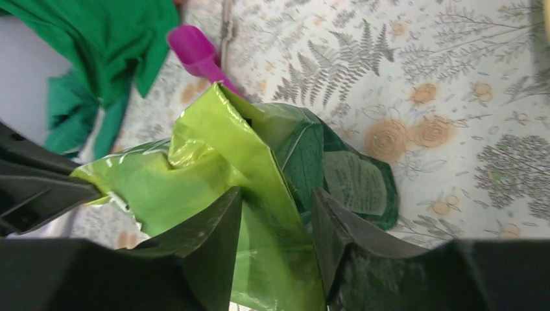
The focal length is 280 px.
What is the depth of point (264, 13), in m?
0.426
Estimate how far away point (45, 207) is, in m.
0.229
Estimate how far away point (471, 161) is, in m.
0.228
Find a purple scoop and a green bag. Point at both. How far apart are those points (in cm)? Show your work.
Purple scoop: at (193, 48), depth ≈ 45.7 cm
Green bag: at (235, 138), depth ≈ 11.3 cm
Offset across the image ≈ 21.0 cm
Depth offset = 45.7 − 11.3 = 34.4 cm
Distance = √(offset across the image² + depth offset²) = √(21.0² + 34.4²) = 40.3 cm
